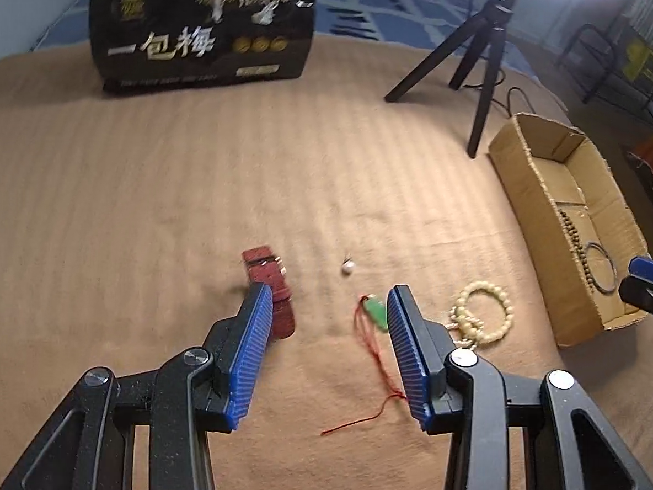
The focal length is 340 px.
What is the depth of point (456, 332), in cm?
25.0
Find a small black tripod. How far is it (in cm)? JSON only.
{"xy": [486, 26], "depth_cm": 29.8}
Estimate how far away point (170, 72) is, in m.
0.309
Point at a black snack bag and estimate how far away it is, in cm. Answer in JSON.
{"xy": [174, 19], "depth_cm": 27.2}
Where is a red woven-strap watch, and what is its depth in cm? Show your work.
Location: (263, 265)
Opposite edges: (259, 247), (285, 338)
Span in pixels = √((285 − 259)² + (338 − 247)²) = 95 px
Physical span ≈ 5.9 cm
Depth = focal length × physical span / span in pixels = 340 × 5.9 / 95 = 21.1 cm
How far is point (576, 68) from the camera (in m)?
1.644
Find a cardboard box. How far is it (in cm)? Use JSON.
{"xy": [551, 168], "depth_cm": 39.4}
